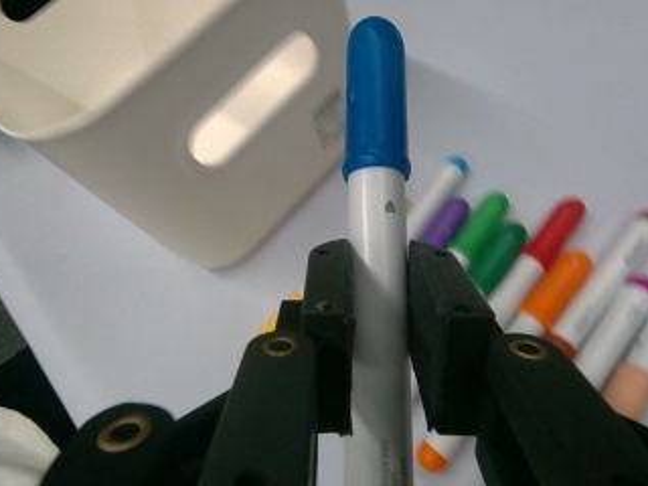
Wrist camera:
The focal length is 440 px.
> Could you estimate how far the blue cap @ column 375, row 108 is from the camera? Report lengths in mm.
Roughly 111 mm.
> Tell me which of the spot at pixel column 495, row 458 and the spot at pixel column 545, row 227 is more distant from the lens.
The spot at pixel column 545, row 227.
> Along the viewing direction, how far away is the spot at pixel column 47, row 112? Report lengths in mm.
Roughly 351 mm.
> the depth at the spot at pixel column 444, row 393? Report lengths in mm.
Roughly 74 mm.
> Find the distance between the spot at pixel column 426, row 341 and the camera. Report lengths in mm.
Roughly 81 mm.
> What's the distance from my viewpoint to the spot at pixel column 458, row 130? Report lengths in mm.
Roughly 296 mm.
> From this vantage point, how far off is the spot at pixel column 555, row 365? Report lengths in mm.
Roughly 63 mm.
